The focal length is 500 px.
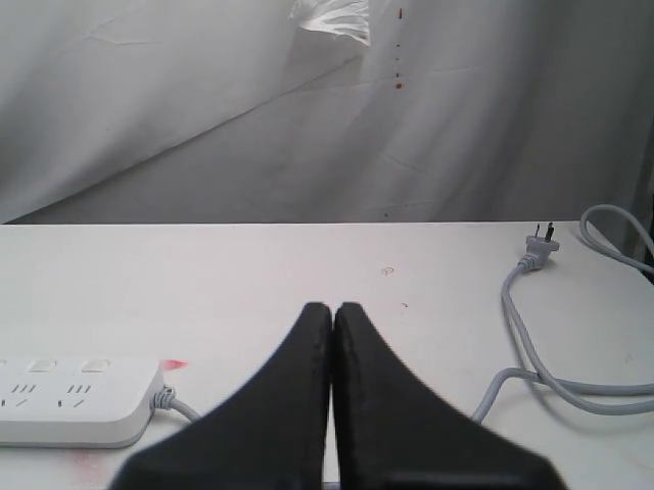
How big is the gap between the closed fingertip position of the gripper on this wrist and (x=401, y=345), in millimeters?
346

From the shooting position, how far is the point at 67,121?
2.853 ft

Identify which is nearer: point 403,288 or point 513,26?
point 403,288

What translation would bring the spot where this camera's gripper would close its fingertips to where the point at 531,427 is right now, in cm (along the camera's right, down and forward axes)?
(14.6, 11.3, 24.5)

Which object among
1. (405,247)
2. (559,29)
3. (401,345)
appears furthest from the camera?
(559,29)

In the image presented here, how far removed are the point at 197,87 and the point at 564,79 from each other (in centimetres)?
60.2

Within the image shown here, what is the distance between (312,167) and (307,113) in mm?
98

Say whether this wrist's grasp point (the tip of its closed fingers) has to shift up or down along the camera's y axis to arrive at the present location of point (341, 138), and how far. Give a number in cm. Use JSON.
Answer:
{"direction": "up", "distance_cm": 18.1}

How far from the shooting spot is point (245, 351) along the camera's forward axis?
1.471ft

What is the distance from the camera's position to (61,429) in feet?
1.112

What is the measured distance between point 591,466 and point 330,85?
664 mm

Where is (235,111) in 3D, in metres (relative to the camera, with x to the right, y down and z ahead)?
(-0.156, -0.191, 0.869)

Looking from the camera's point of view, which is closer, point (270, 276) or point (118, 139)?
point (270, 276)

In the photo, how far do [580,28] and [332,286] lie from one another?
1.938ft

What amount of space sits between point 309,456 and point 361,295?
47.3cm

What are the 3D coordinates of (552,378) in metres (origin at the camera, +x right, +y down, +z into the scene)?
(0.177, 0.122, 0.398)

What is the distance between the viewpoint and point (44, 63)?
32.71 inches

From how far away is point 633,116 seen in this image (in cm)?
83.3

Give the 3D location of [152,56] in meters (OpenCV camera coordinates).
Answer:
(-0.284, -0.272, 0.832)

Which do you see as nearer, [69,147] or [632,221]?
[632,221]

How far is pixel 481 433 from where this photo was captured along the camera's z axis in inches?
2.56

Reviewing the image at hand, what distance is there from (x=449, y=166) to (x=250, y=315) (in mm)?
528

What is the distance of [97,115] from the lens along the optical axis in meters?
0.867

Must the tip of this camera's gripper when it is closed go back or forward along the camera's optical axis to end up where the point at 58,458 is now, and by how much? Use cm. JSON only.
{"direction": "forward", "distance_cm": 22.3}

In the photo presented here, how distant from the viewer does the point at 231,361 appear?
43.6 centimetres

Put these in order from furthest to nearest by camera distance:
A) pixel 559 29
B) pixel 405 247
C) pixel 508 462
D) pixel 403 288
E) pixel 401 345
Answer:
pixel 559 29
pixel 405 247
pixel 403 288
pixel 401 345
pixel 508 462

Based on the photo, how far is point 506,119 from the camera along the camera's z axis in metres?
0.853
